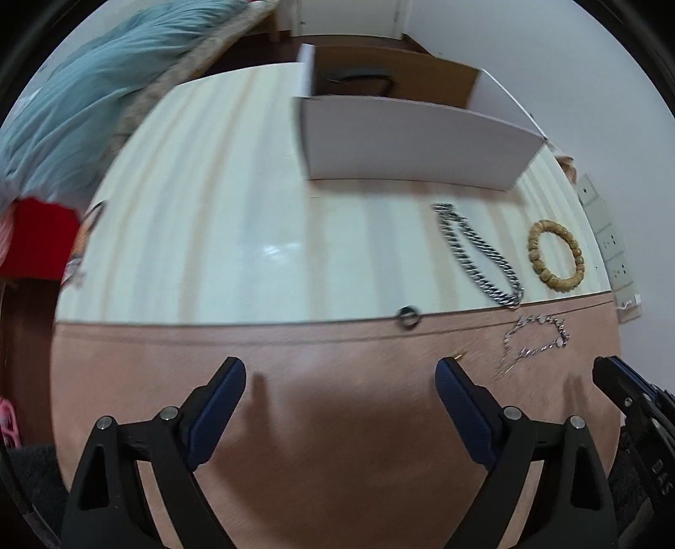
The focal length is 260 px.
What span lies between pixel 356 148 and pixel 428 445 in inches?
7.36

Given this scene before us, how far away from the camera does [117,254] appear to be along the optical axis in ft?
0.503

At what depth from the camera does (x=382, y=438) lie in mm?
122

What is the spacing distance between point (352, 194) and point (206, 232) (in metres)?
0.107

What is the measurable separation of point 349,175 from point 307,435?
17.2 centimetres

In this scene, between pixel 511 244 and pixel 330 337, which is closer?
pixel 330 337

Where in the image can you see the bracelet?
(557, 258)

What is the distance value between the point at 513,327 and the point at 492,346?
0.023 m

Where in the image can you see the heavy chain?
(477,254)

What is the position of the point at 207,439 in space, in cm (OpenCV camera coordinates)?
(-4.4, 5.1, 6.8)

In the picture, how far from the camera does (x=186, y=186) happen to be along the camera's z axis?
0.580ft

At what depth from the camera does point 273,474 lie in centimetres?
11.2

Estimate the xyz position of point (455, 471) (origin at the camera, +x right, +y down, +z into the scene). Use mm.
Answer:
(70, 110, 114)

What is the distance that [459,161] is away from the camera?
16.1cm

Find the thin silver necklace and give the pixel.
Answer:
[536,338]

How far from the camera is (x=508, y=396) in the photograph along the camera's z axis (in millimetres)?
130

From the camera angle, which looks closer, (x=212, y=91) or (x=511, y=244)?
(x=511, y=244)

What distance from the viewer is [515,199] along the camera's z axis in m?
0.188

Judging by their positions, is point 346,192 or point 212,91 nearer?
point 346,192

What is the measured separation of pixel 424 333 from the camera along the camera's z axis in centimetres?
14.3
